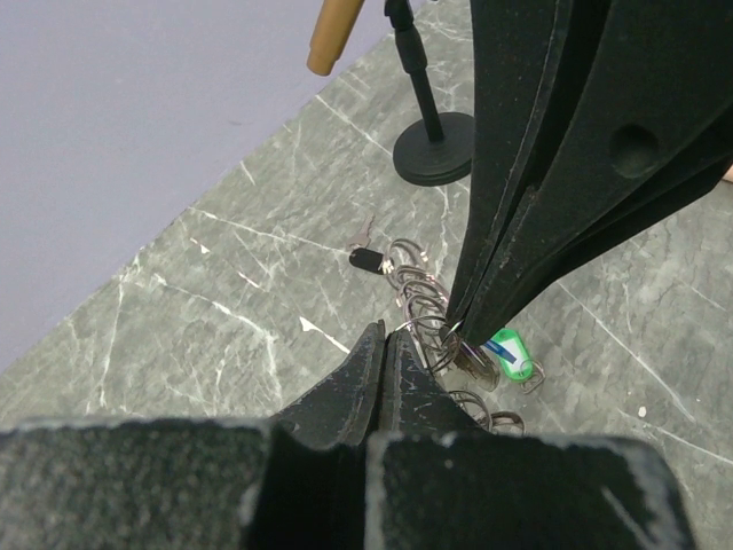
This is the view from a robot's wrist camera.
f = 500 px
**Tell me the distance between the camera and the surface at (x=672, y=225).
a: 23.8 cm b: 40.7 cm c: 13.9 cm**
b: 40.7 cm

**How far back from the lens is the surface at (x=710, y=282)?
a: 36.6 cm b: 78.3 cm c: 17.1 cm**
a: 36.6 cm

**How much farther from the viewer is the surface at (x=236, y=201) than the surface at (x=298, y=347)?
a: 16.9 cm b: 35.1 cm**
a: 16.9 cm

**Guess how far the surface at (x=146, y=348) is from the lens.
a: 53.9 cm b: 24.5 cm**
a: 53.9 cm

**Checking: how far is the surface at (x=369, y=304) from my camera right now?
a: 47.2 cm b: 119.8 cm c: 75.2 cm d: 29.6 cm**
a: 47.2 cm

**Taking 100 cm as the threshold, is the surface at (x=23, y=48) beyond it from the camera?
a: No b: Yes**
a: No

**Distance of the surface at (x=236, y=201) relative to the surface at (x=23, y=48)?
a: 59.1 cm b: 91.5 cm c: 38.2 cm d: 24.7 cm**
d: 24.7 cm

